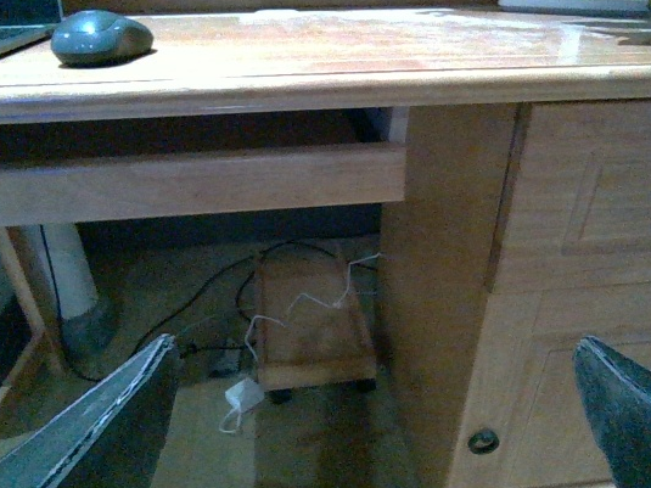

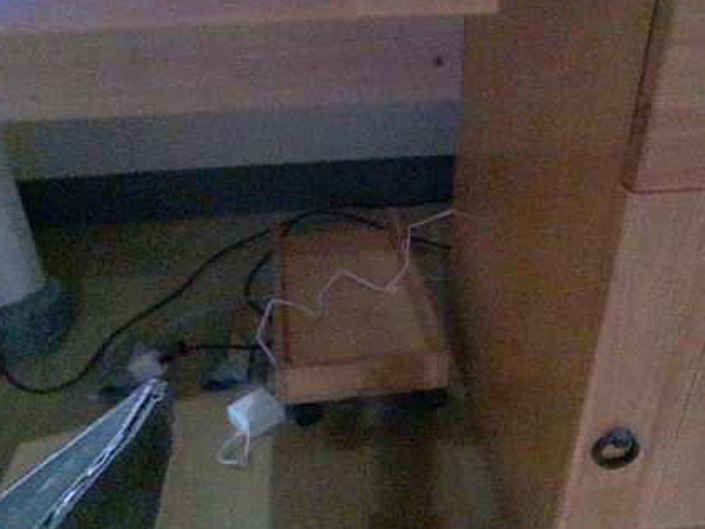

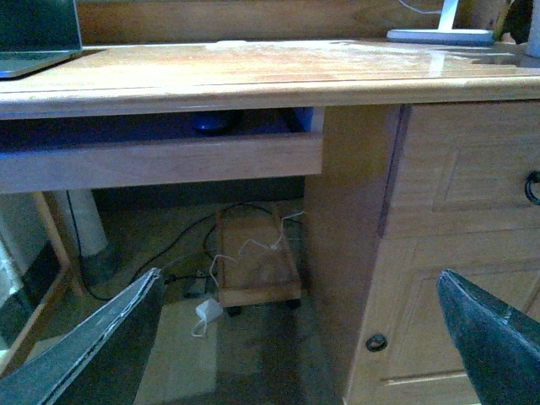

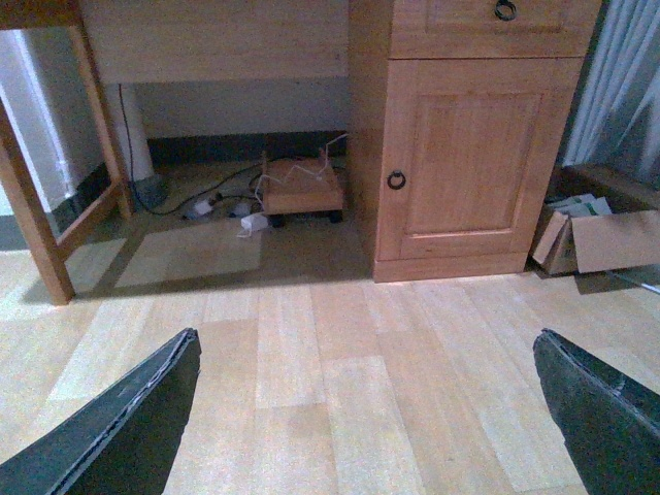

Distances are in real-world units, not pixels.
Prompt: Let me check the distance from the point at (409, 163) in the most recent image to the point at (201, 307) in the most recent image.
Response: 23.2 inches

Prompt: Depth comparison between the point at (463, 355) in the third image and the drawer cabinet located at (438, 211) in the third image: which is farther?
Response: the drawer cabinet located at (438, 211) in the third image

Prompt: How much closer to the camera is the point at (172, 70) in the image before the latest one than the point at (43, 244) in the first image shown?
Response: 22.5 inches

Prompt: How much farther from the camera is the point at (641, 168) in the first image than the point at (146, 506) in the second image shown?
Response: 12.7 inches

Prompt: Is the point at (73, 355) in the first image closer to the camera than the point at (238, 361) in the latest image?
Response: no

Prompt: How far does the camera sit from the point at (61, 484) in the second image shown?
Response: 3.1 inches

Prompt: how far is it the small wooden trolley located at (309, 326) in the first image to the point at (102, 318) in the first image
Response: 19.8 inches

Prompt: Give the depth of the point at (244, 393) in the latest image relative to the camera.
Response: 30.3 inches

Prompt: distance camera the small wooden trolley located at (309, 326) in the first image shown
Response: 42.8 inches

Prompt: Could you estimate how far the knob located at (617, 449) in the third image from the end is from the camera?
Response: 21.8 inches

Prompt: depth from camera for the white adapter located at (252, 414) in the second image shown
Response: 38.9 inches

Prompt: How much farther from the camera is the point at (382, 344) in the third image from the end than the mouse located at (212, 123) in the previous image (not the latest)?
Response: 26.0 inches

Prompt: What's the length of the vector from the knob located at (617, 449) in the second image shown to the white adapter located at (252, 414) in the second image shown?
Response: 22.6 inches

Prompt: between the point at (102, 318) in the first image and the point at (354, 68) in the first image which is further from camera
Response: the point at (102, 318) in the first image

